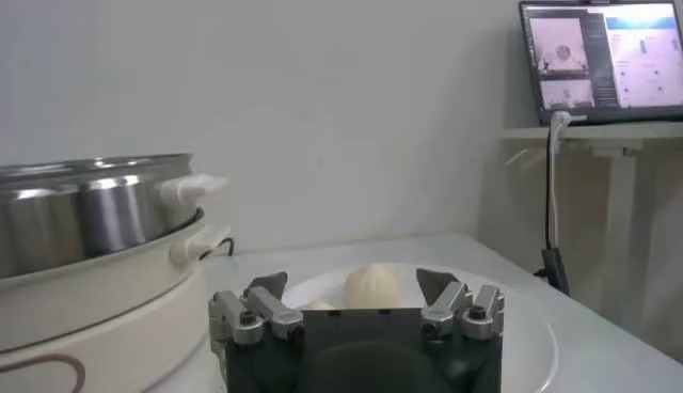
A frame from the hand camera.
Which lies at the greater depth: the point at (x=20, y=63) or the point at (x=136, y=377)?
point at (x=20, y=63)

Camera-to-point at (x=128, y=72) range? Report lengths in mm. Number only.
624

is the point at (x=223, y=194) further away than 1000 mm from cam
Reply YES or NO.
NO.

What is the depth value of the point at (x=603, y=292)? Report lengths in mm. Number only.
634

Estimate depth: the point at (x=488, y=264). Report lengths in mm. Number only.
598

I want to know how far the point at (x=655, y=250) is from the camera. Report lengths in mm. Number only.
595

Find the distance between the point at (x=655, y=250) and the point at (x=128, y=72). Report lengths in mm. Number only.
972

